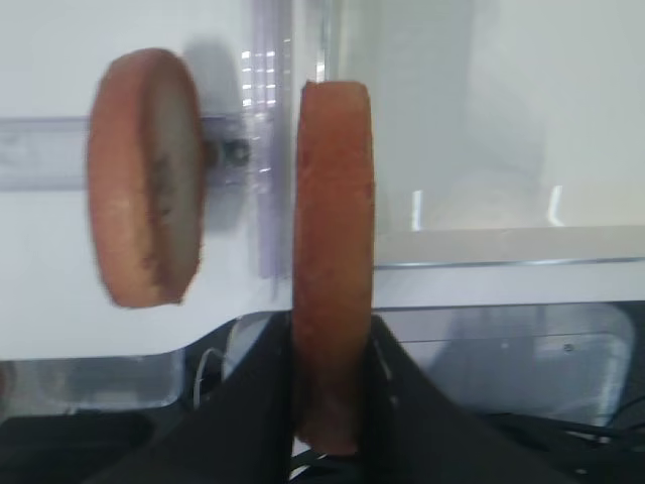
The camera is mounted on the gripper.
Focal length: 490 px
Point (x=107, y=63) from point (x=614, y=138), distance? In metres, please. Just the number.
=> 0.246
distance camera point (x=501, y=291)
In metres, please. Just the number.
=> 0.279
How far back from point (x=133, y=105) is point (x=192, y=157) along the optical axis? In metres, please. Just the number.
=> 0.053
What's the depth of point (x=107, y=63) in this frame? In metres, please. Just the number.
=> 0.227
